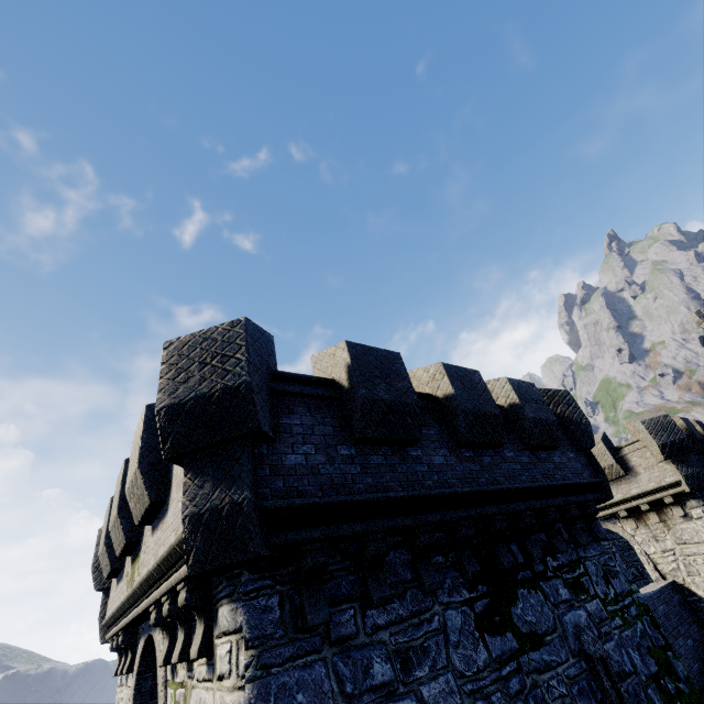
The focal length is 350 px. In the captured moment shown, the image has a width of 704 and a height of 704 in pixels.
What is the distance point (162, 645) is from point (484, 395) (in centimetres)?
773

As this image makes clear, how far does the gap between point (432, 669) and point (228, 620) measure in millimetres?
2834

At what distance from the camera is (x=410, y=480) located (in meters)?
5.88

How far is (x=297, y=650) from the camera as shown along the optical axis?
13.3ft

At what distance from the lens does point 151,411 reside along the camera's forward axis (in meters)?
6.53

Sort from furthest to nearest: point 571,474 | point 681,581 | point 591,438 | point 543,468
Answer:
1. point 681,581
2. point 591,438
3. point 571,474
4. point 543,468

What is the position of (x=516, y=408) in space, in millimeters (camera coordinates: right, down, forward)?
(4095, 1411, 8766)

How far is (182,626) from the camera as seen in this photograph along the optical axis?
5.14m

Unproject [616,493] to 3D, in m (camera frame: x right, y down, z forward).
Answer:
(12.82, 6.85, 17.06)

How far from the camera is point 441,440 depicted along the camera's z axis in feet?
22.8

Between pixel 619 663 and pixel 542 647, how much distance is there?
2194 mm

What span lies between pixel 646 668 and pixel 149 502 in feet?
32.7

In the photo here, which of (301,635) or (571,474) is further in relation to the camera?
(571,474)

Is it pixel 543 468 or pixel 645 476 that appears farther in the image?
pixel 645 476

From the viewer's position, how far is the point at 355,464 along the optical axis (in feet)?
17.9

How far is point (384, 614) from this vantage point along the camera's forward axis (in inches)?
190

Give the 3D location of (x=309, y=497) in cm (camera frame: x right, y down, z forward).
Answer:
(-56, 194, 468)

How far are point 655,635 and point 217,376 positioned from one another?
10.7 metres

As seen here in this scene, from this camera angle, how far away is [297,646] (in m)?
4.06

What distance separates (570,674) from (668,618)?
1197cm

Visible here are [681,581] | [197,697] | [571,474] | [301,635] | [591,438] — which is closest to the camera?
[301,635]

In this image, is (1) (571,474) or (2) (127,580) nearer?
(2) (127,580)

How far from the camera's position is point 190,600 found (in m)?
4.50
